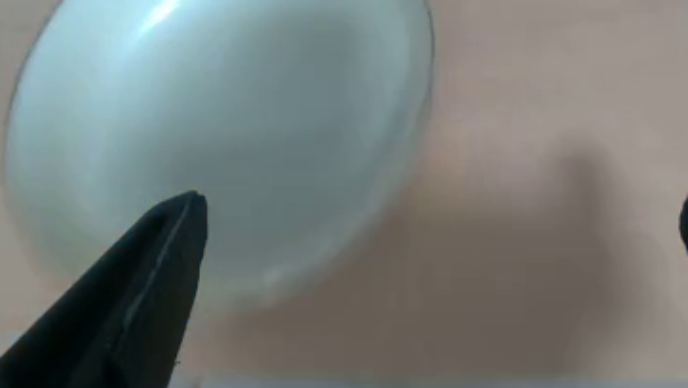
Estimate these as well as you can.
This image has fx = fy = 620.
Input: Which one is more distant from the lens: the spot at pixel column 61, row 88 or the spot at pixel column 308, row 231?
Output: spot at pixel column 61, row 88
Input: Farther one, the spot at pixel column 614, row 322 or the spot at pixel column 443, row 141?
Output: spot at pixel column 443, row 141
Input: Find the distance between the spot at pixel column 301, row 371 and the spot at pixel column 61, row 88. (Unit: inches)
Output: 5.2
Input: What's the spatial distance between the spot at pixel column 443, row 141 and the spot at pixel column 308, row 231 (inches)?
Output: 1.7
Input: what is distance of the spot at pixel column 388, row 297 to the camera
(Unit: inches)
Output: 6.1
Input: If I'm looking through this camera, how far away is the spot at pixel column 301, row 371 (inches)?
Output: 6.1
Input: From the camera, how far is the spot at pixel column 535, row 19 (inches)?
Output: 6.9
